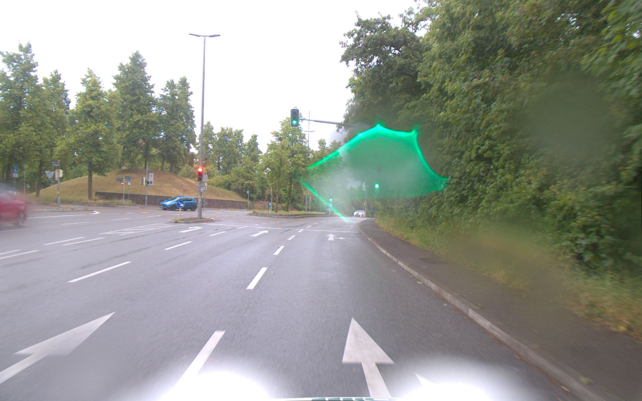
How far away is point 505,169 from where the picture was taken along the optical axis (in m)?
12.2

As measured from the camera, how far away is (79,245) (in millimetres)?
15664

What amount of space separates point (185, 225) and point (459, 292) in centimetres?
2092

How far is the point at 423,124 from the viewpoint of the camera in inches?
691

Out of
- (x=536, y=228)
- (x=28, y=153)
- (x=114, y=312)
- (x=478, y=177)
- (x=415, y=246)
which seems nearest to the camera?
(x=114, y=312)

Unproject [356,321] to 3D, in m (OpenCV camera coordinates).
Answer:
(0.38, 1.52, 6.92)

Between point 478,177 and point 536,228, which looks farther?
point 478,177

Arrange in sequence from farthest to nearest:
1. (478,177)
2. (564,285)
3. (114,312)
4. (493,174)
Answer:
(478,177)
(493,174)
(564,285)
(114,312)

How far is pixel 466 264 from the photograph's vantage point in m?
12.7

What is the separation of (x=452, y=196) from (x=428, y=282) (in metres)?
6.62

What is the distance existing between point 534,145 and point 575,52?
2.03m

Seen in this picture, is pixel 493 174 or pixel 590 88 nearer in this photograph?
pixel 590 88

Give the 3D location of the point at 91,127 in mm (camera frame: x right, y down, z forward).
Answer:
(-24934, -7038, 57341)

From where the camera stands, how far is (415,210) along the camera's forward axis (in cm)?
2589

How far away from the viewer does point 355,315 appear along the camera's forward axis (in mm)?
7312

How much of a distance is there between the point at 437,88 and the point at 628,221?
978 centimetres

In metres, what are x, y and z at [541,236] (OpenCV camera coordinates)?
(3.86, 0.68, 9.70)

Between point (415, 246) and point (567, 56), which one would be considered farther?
point (415, 246)

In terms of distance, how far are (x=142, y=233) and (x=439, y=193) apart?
37.4 ft

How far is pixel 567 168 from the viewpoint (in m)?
9.62

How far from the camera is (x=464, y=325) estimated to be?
22.7 ft

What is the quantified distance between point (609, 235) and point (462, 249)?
571cm

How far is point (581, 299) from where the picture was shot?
24.5ft
